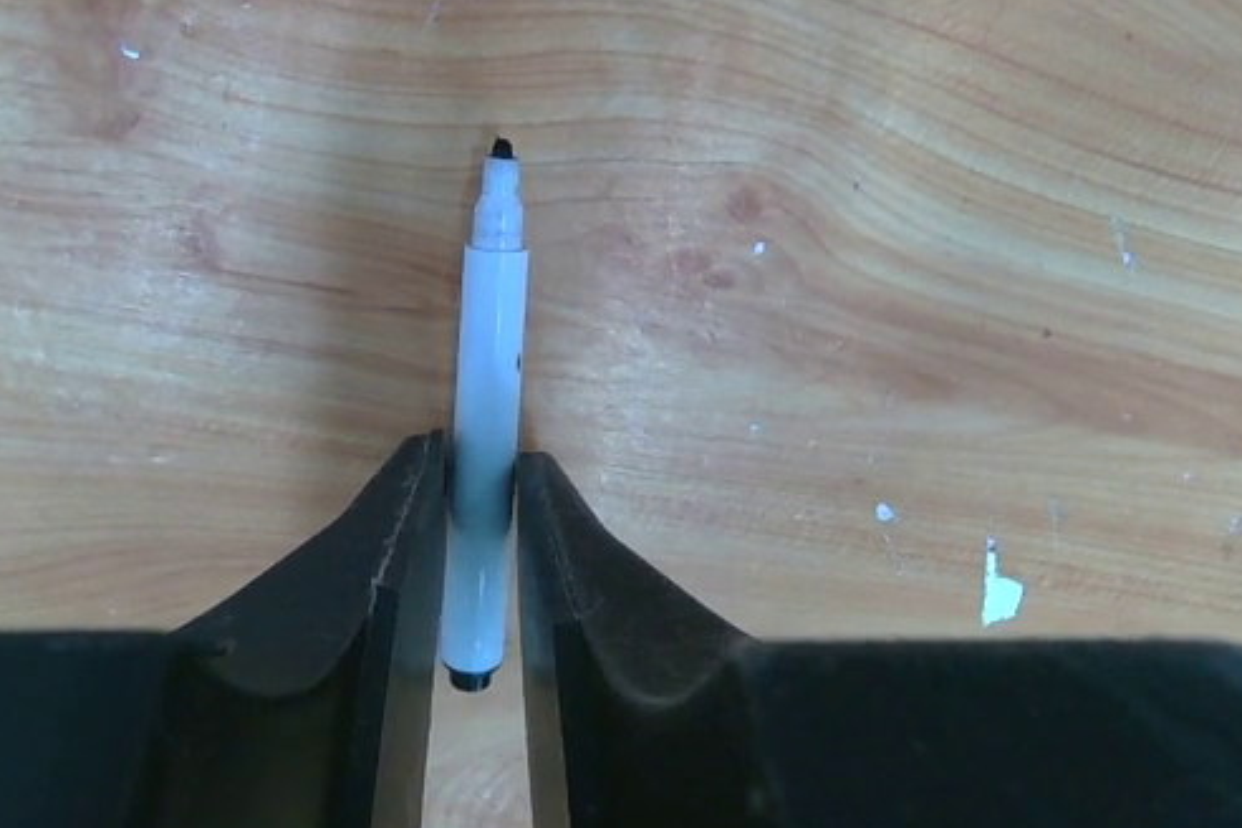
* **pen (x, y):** (488, 334)
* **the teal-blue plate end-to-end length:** Not in view
